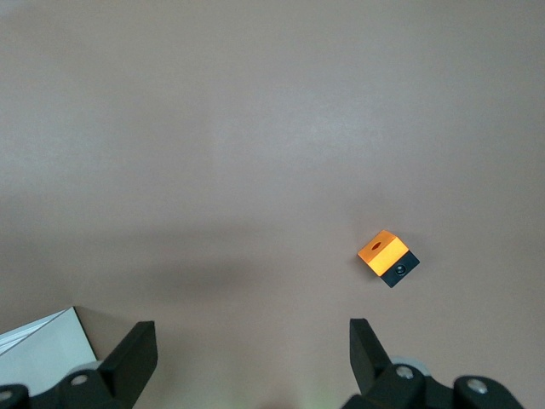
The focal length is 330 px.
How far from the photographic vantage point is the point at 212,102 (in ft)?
2.035

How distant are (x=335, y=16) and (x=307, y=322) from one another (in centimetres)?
59.3

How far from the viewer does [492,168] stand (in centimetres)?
63.5

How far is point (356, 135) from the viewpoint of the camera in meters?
0.628

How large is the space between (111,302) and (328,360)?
18.19 inches

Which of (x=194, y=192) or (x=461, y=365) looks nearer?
(x=194, y=192)

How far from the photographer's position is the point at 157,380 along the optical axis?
687mm

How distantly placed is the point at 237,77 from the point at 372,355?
58.7 cm

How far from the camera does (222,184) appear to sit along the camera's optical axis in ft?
2.097

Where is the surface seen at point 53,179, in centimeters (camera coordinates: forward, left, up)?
(63.6, 43.1, 5.2)

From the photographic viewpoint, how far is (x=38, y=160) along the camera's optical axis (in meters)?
0.631

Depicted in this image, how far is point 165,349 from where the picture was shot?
678 mm

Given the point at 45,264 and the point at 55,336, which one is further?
the point at 45,264

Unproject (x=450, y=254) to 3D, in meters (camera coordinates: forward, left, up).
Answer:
(0.657, -0.352, -0.097)

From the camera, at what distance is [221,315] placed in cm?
67.1

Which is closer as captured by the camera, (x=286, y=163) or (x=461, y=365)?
(x=286, y=163)

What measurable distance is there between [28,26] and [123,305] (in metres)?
0.556

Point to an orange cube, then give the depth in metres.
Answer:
(388,258), 0.585 metres
